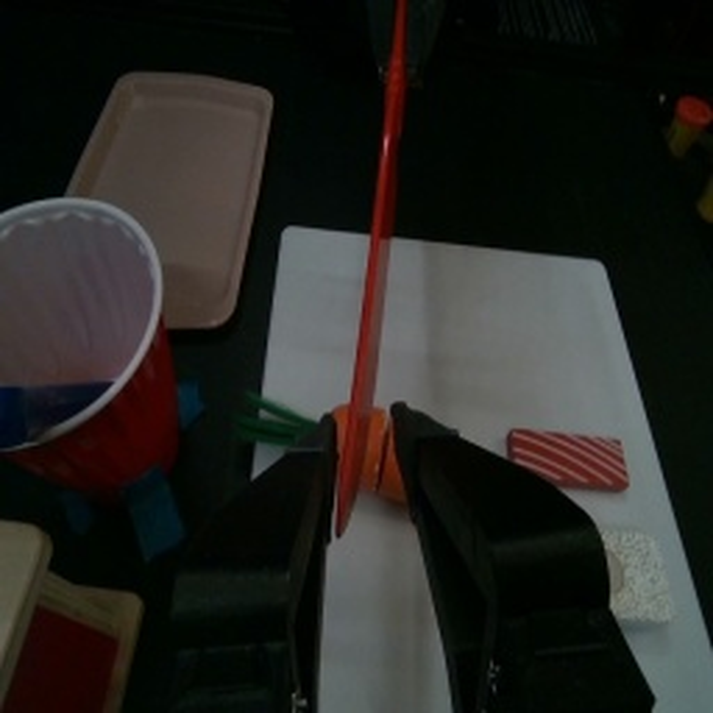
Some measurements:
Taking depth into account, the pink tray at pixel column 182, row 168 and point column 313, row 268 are 15.5 cm apart.
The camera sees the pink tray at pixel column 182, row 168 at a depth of 40.9 cm.
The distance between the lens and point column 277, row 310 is 34.8 cm.
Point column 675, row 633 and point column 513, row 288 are 21.6 cm apart.
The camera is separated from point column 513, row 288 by 37.9 cm.
